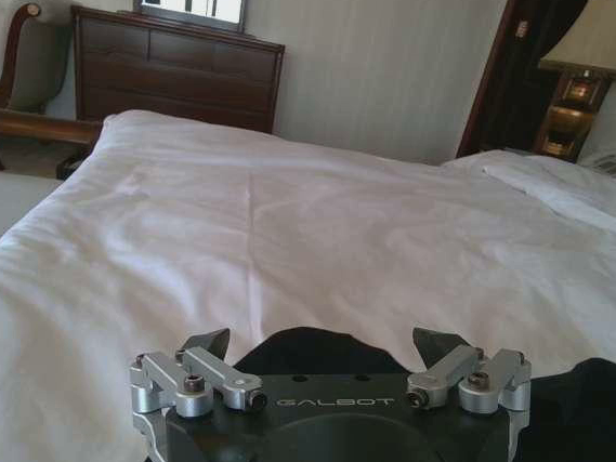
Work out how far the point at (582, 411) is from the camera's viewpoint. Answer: It's 33.0 centimetres away.
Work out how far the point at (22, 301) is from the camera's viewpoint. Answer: It's 36.7 centimetres away.
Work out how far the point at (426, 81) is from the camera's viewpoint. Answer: It's 319.6 centimetres away.
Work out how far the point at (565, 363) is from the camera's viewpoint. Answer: It's 42.9 centimetres away.
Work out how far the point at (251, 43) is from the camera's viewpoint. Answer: It's 244.6 centimetres away.
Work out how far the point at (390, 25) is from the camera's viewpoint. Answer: It's 299.8 centimetres away.
